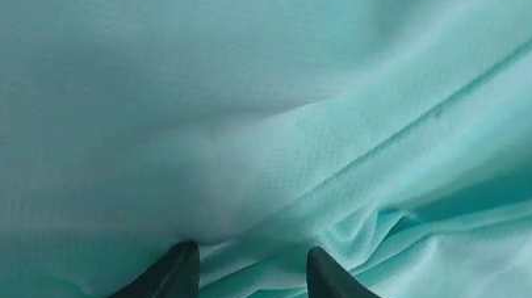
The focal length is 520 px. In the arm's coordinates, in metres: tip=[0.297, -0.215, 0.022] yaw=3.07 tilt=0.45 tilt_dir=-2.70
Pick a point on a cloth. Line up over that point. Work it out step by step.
Cloth: at (413, 74)
Where the gripper would land: (244, 250)
Offset right in the picture: about 0.049 m
Offset up in the picture: about 0.047 m
Picture right, in the arm's axes = (cos(yaw), sin(yaw)) = (cos(3.07), sin(3.07)) = (-0.997, 0.072)
Picture up, in the arm's axes = (-sin(yaw), cos(yaw)) = (-0.072, -0.997)
Move = offset right * picture right + offset up * picture up = 0.049 * (-0.997, 0.072) + 0.047 * (-0.072, -0.997) = (-0.052, -0.043) m
Target = tip + move = (0.297, -0.215) + (-0.052, -0.043) = (0.245, -0.258) m
Distance to move = sqrt((-0.052)^2 + (-0.043)^2) = 0.067 m
Lined up before the move (within 0.02 m)? 0.067 >= 0.02, so no
